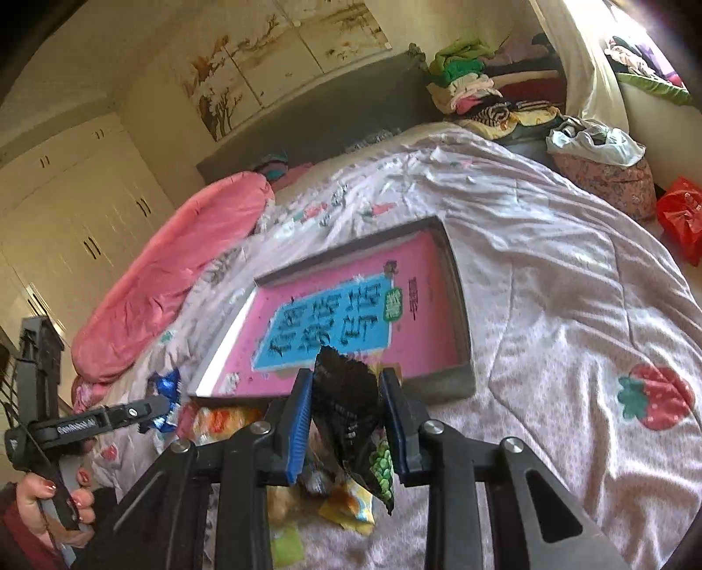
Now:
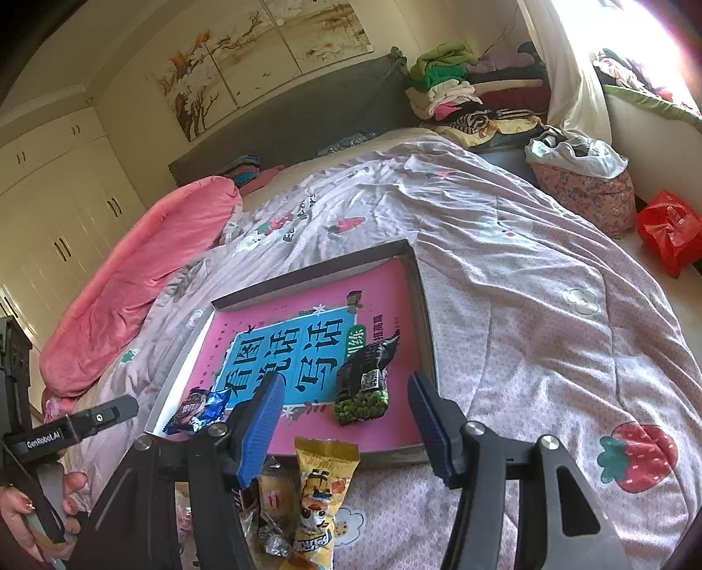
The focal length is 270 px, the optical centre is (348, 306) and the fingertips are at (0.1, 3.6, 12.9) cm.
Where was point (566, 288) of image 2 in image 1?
[579, 250]
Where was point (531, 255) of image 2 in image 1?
[547, 225]
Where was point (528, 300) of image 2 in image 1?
[545, 261]
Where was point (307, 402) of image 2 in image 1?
[350, 352]
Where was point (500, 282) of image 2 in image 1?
[520, 247]
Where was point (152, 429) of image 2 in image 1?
[194, 393]
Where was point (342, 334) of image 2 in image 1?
[380, 296]
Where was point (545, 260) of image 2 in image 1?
[559, 228]
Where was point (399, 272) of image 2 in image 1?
[429, 243]
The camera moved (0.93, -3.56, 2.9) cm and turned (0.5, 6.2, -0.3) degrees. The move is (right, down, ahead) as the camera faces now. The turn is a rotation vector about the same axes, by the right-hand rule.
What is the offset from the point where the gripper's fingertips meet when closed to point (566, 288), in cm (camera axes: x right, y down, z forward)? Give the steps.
In image 1: (579, 250)
Lens distortion: too large to triangulate
Depth: about 18.0 cm
Right of the camera: about 19.3 cm
Down from the camera: about -1.6 cm
Offset = (right, down, depth) - fingertips = (19.3, -1.6, 18.0) - (0.1, 3.6, 12.9) = (19.2, -5.2, 5.1) cm
Between the fingers? no
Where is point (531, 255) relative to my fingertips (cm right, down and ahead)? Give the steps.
In image 1: (547, 225)
Lens distortion: too large to triangulate
Depth: about 22.5 cm
Right of the camera: about 18.7 cm
Down from the camera: about -5.2 cm
Offset = (right, down, depth) - fingertips = (18.7, -5.2, 22.5) - (0.1, 3.6, 12.9) = (18.6, -8.8, 9.6) cm
Between the fingers? no
